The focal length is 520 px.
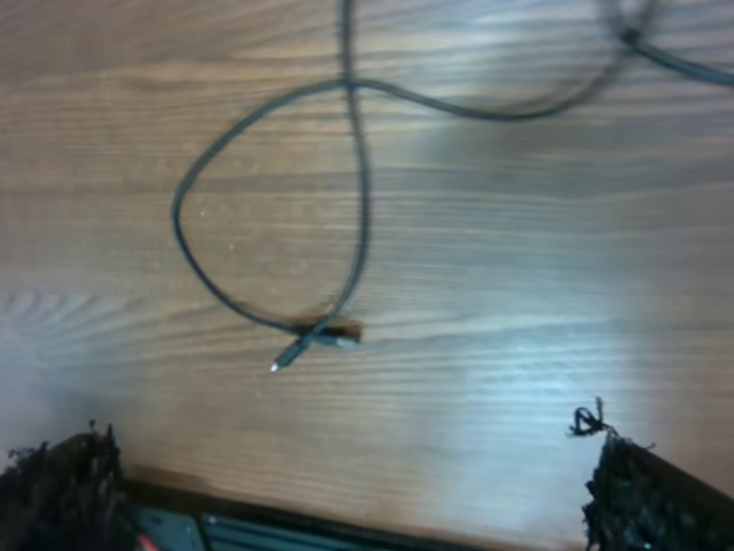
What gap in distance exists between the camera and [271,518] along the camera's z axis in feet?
1.49

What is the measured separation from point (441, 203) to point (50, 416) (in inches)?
17.87

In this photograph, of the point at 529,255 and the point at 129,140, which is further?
the point at 129,140

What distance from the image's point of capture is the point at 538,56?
250 mm

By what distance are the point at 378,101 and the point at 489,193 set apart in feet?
0.26

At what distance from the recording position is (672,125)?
24.4cm

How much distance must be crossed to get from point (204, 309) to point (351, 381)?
0.12m

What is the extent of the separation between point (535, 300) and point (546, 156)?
8.3 cm

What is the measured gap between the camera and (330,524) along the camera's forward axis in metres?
0.44

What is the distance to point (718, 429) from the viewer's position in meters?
0.30

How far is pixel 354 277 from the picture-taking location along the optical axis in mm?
333

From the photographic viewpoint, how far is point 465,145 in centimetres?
27.7

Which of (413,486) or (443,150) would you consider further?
(413,486)

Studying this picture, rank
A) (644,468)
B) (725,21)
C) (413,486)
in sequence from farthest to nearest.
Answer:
(413,486)
(725,21)
(644,468)

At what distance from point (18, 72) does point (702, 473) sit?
51.5cm

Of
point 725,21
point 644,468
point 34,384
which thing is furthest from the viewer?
point 34,384

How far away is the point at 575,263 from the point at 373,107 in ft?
0.46

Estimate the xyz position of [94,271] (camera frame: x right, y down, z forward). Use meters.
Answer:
(-0.215, -0.003, 0.403)

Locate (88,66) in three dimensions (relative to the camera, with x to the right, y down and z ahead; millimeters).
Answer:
(-180, -135, 328)

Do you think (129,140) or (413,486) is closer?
(129,140)

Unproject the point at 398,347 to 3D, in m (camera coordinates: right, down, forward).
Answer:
(0.021, 0.048, 0.345)

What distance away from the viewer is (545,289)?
297mm

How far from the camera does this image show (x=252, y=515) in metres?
0.46
